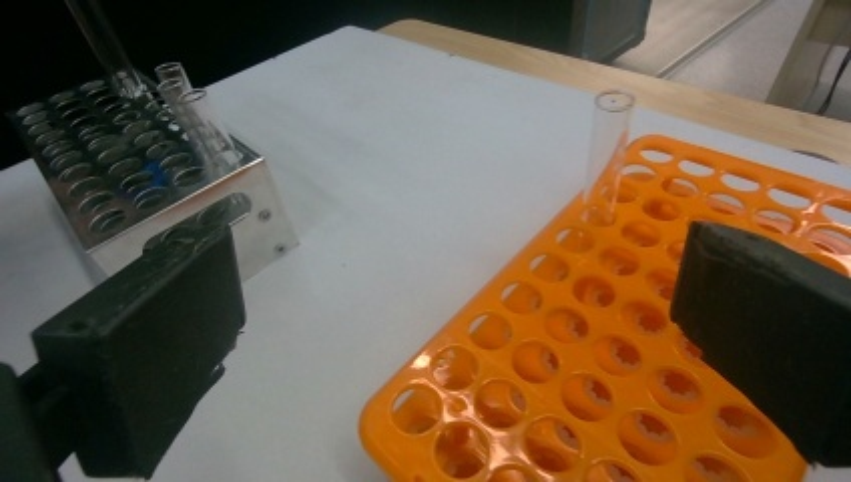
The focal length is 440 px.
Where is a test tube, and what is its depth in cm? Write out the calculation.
Position in the image: (613, 101)
Edge pixels: (588, 155), (623, 159)
Size in the image = √((623 - 588)² + (159 - 155)²) = 35 px
Physical size ≈ 1.5 cm
Depth = focal length · physical size / size in the image = 440 · 1.5 / 35 = 18.9 cm
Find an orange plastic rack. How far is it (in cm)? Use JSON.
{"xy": [558, 388], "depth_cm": 16.3}
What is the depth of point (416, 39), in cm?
60.0
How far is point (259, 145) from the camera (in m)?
0.411
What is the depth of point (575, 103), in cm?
40.0
